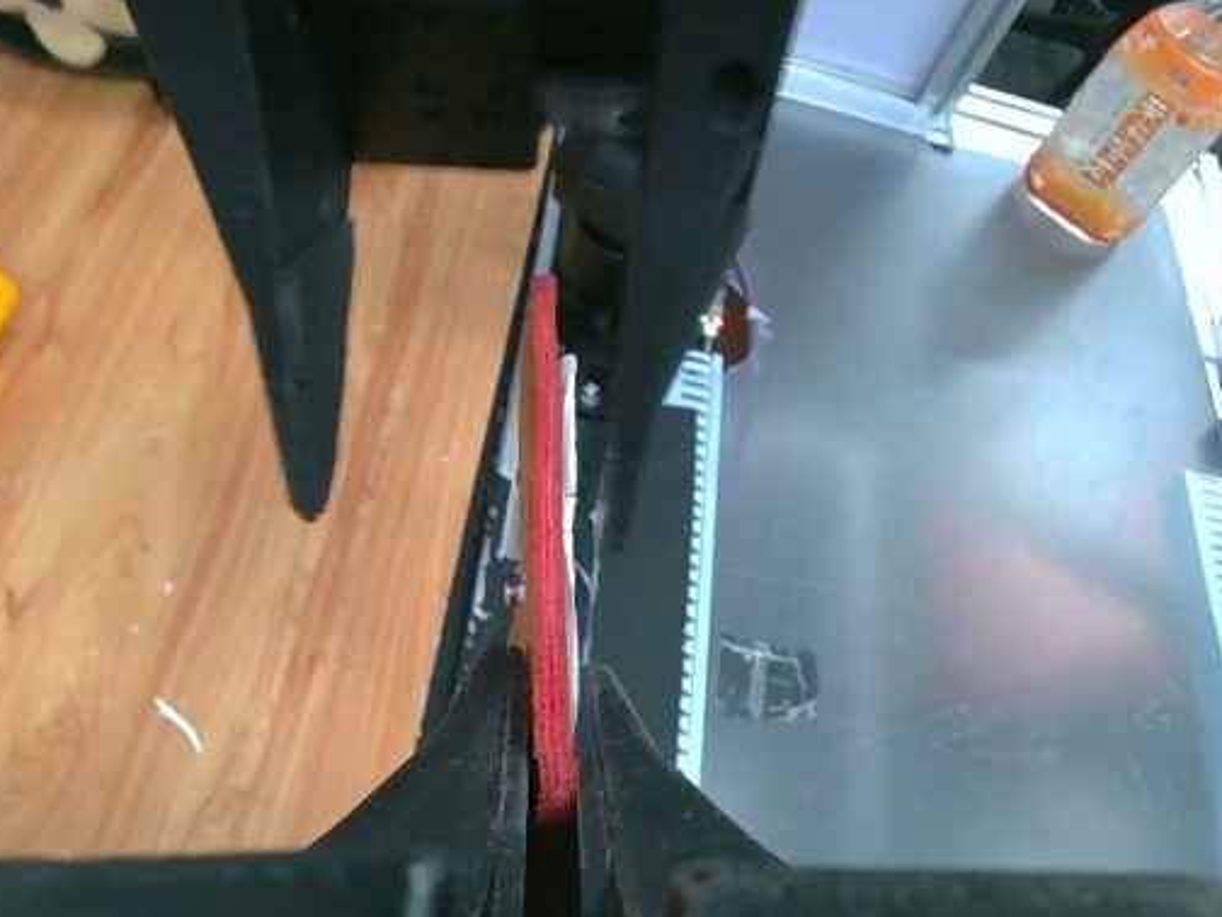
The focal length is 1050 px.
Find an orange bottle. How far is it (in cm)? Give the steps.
Location: (1169, 88)
Opposite edges: (1115, 45), (1216, 136)
Size in pixels = sqrt((1216 - 1115)**2 + (136 - 45)**2) = 136 px
Actual size ~ 9.3 cm
Depth = focal length * actual size / size in pixels = 1050 * 9.3 / 136 = 71.8 cm
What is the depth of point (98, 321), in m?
0.584
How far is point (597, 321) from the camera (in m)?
0.642
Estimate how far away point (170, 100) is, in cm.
15.7
